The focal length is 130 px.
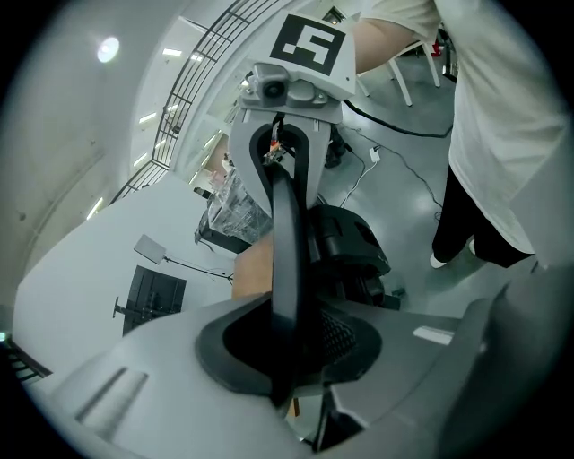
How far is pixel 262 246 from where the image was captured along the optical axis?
93.4 cm

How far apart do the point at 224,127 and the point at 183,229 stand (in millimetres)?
3161

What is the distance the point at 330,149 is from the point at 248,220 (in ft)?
4.66

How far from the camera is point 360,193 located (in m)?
1.33

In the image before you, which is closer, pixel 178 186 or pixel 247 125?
pixel 247 125

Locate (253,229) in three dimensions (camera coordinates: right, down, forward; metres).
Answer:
(-0.362, 0.038, 1.433)

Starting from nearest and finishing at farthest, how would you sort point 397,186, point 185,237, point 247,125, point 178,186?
point 247,125, point 397,186, point 185,237, point 178,186

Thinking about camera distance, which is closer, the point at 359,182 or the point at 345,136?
the point at 359,182

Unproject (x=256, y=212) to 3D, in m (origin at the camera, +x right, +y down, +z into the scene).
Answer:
(-0.305, -0.138, 1.353)

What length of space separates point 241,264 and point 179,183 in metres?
2.85

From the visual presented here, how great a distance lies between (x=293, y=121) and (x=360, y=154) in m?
1.81

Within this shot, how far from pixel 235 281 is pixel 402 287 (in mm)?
1330

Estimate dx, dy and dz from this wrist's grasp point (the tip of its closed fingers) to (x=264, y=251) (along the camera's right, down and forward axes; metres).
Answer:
(-0.162, 0.123, 0.787)

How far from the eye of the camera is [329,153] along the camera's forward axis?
1674mm

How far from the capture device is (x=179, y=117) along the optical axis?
308.4 cm

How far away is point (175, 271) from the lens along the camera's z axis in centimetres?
153.8

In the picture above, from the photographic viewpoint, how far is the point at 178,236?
1.91m

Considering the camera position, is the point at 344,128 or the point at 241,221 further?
the point at 344,128

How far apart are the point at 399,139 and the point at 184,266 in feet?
10.61

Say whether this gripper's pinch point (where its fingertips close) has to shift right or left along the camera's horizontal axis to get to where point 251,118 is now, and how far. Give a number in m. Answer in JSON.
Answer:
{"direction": "left", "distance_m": 0.042}

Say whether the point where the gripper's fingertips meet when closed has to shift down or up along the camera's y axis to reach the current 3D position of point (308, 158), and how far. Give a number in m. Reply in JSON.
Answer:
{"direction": "up", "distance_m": 0.118}

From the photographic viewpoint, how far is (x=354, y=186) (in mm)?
1418

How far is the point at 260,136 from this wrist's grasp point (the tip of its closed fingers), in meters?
0.14

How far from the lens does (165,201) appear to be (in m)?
2.08

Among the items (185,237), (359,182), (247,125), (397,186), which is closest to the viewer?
(247,125)

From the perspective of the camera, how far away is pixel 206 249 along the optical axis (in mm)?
2081

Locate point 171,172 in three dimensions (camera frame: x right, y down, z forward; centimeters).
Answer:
(-440.4, -203.2, 404.3)
